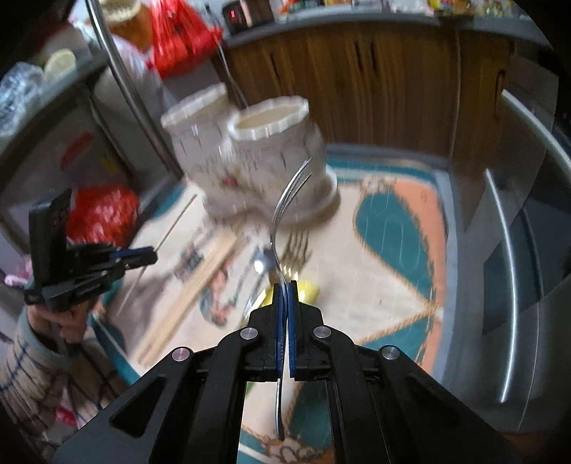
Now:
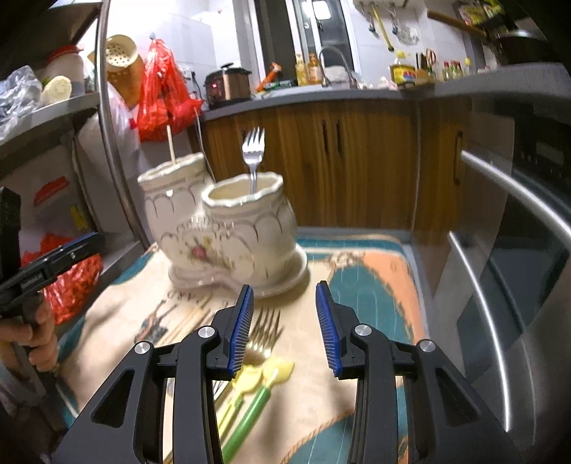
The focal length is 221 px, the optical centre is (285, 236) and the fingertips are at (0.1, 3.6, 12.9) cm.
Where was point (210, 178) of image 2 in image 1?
[235, 107]
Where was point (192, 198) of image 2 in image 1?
[218, 132]
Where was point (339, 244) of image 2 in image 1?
[371, 167]
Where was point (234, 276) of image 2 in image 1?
[265, 201]
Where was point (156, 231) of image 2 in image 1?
[186, 166]
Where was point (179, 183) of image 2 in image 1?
[204, 119]
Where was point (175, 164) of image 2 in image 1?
[198, 100]
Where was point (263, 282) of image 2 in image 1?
[293, 207]
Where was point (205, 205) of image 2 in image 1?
[231, 138]
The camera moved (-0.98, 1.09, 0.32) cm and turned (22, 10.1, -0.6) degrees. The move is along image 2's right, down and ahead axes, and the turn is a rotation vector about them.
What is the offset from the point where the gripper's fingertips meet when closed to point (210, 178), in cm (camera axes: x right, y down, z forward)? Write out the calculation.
In image 1: (235, 107)
Lens distortion: too large to triangulate
Depth by eye ≈ 23.1 cm
Right of the camera ≈ -8.5 cm
Down from the camera ≈ -6.5 cm
Offset = (right, down, depth) - fingertips = (-8.5, -6.5, 23.1) - (0.1, 3.6, 12.9) = (-8.6, -10.1, 10.2) cm
If I closed now, would that point be between the fingertips? no
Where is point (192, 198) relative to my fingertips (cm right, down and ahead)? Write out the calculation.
In image 1: (218, 132)
Lens distortion: too large to triangulate
Depth by eye ≈ 20.5 cm
Right of the camera ≈ -9.4 cm
Down from the camera ≈ -3.7 cm
Offset = (right, down, depth) - fingertips = (-9.4, -3.7, 20.5) - (0.1, 3.6, 12.9) = (-9.5, -7.3, 7.6) cm
If I closed now, would that point be between the fingertips? no
